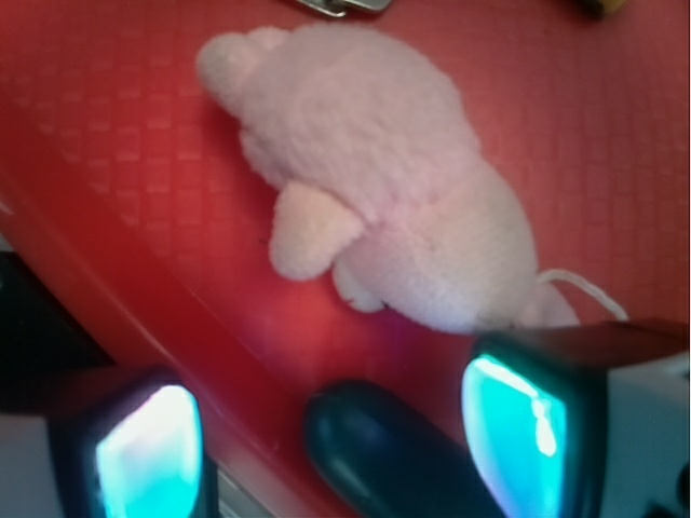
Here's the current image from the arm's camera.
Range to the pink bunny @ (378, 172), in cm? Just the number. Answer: 5.8
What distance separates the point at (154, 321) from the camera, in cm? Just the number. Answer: 7.9
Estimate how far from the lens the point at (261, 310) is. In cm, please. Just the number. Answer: 9.2
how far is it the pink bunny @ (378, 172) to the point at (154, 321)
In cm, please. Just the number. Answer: 5.9
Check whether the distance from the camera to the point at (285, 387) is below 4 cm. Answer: Nope
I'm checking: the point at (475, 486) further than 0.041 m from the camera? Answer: Yep
